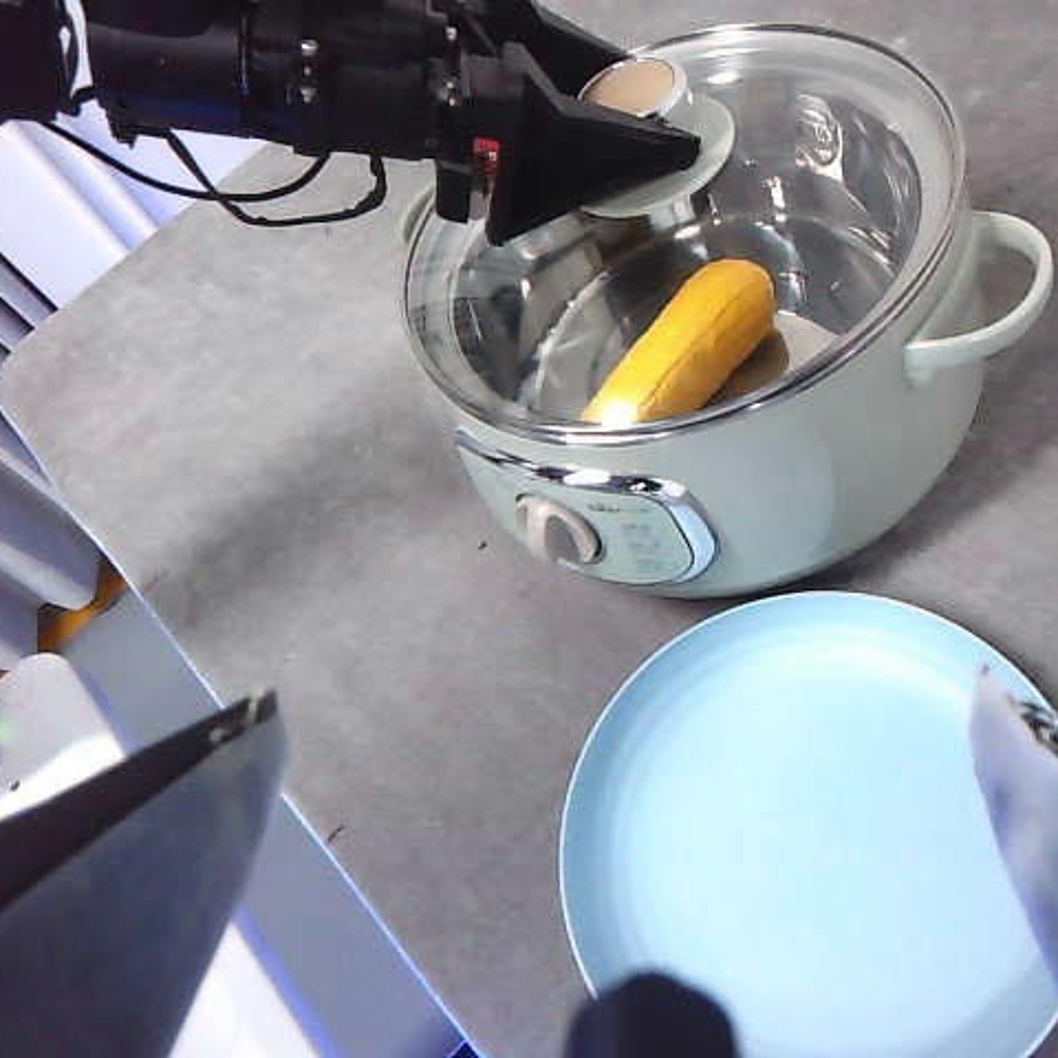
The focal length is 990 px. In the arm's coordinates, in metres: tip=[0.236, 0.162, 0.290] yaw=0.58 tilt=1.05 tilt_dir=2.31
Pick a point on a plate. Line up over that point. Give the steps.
Plate: pixel (799, 818)
Where the gripper would land: below the picture
Offset right in the picture ≈ 0.000 m
Offset up in the picture ≈ 0.089 m
Picture right, in the arm's axes = (cos(yaw), sin(yaw)) = (cos(0.58), sin(0.58)) = (0.836, 0.548)
Picture up, in the arm's axes = (-sin(yaw), cos(yaw)) = (-0.548, 0.836)
Move = offset right × picture right + offset up × picture up = 0.000 × (0.836, 0.548) + 0.089 × (-0.548, 0.836) = (-0.049, 0.074) m
New position = tip + move = (0.236, 0.162) + (-0.049, 0.074) = (0.187, 0.236) m
Distance to move = √((-0.049)² + 0.074²) = 0.089 m
Already lined up (within 0.02 m)? 0.089 ≥ 0.02, so no
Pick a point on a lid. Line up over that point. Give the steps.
Lid: pixel (843, 179)
Where the gripper would land: below the picture
Offset right in the picture ≈ 0.054 m
Offset up in the picture ≈ 0.349 m
Picture right, in the arm's axes = (cos(yaw), sin(yaw)) = (cos(0.58), sin(0.58)) = (0.836, 0.548)
Picture up, in the arm's axes = (-sin(yaw), cos(yaw)) = (-0.548, 0.836)
Move = offset right × picture right + offset up × picture up = 0.054 × (0.836, 0.548) + 0.349 × (-0.548, 0.836) = (-0.146, 0.321) m
New position = tip + move = (0.236, 0.162) + (-0.146, 0.321) = (0.090, 0.483) m
Distance to move = √((-0.146)² + 0.321²) = 0.353 m
Already lined up (within 0.02 m)? 0.353 ≥ 0.02, so no
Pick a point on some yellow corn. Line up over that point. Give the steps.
Yellow corn: pixel (688, 340)
Where the gripper would land: below the picture
Offset right in the picture ≈ -0.023 m
Offset up in the picture ≈ 0.276 m
Picture right, in the arm's axes = (cos(yaw), sin(yaw)) = (cos(0.58), sin(0.58)) = (0.836, 0.548)
Picture up, in the arm's axes = (-sin(yaw), cos(yaw)) = (-0.548, 0.836)
Move = offset right × picture right + offset up × picture up = -0.023 × (0.836, 0.548) + 0.276 × (-0.548, 0.836) = (-0.170, 0.218) m
New position = tip + move = (0.236, 0.162) + (-0.170, 0.218) = (0.066, 0.380) m
Distance to move = √((-0.170)² + 0.218²) = 0.276 m
Already lined up (within 0.02 m)? 0.276 ≥ 0.02, so no
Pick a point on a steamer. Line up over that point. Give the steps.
Steamer: pixel (799, 472)
Where the gripper would land: below the picture
Offset right in the picture ≈ 0.019 m
Offset up in the picture ≈ 0.187 m
Picture right, in the arm's axes = (cos(yaw), sin(yaw)) = (cos(0.58), sin(0.58)) = (0.836, 0.548)
Picture up, in the arm's axes = (-sin(yaw), cos(yaw)) = (-0.548, 0.836)
Move = offset right × picture right + offset up × picture up = 0.019 × (0.836, 0.548) + 0.187 × (-0.548, 0.836) = (-0.087, 0.167) m
New position = tip + move = (0.236, 0.162) + (-0.087, 0.167) = (0.149, 0.329) m
Distance to move = √((-0.087)² + 0.167²) = 0.188 m
Already lined up (within 0.02 m)? 0.188 ≥ 0.02, so no
